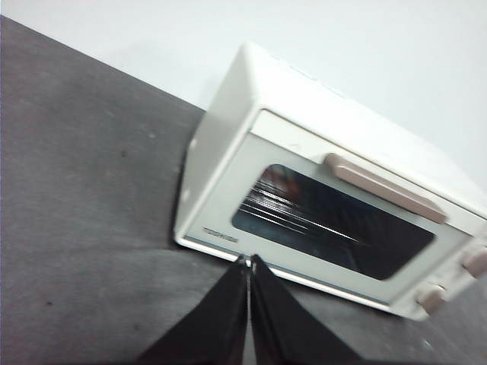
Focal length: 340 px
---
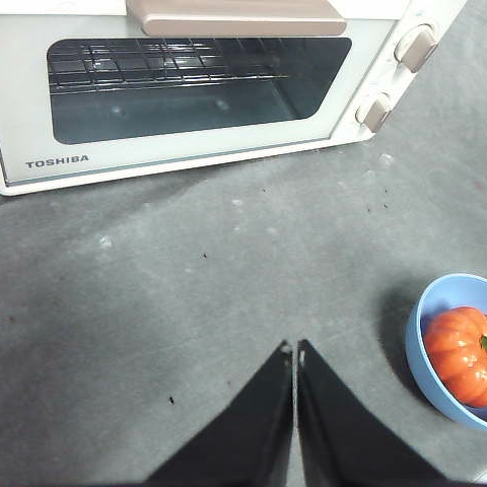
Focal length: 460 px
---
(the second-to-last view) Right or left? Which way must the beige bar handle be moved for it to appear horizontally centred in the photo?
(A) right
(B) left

B

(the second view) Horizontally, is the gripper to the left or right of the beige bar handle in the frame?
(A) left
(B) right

B

